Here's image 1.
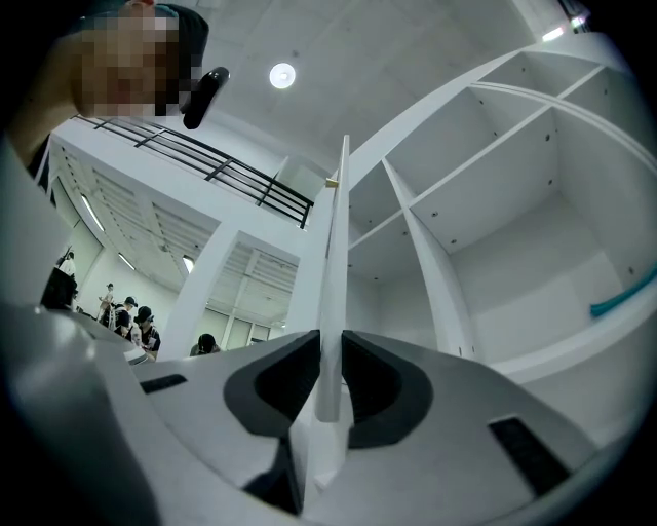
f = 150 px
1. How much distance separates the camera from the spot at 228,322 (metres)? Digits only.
5.75
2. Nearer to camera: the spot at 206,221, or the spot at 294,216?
spot at 206,221
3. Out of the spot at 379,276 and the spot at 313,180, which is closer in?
spot at 379,276
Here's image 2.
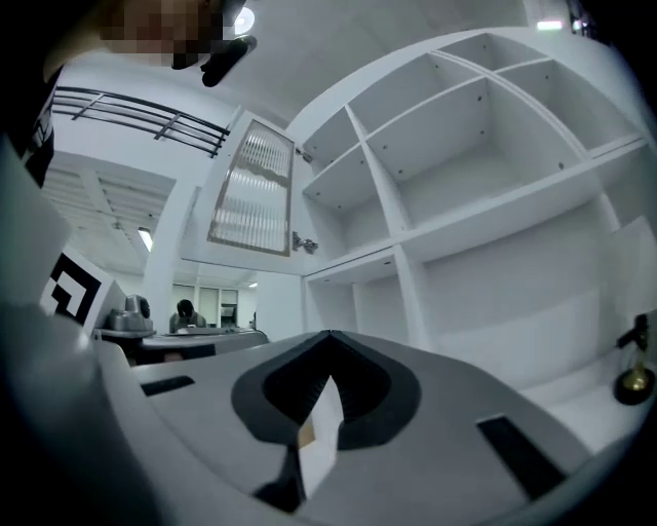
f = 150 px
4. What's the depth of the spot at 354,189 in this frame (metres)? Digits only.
0.55
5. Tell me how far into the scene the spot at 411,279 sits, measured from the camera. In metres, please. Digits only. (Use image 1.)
0.48
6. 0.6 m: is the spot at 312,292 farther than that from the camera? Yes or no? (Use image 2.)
No
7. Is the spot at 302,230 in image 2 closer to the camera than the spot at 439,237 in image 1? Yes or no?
No
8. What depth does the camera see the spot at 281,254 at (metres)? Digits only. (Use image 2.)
0.40
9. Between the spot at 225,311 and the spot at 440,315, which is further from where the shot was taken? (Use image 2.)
spot at 225,311
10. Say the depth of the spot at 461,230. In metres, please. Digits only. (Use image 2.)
0.22
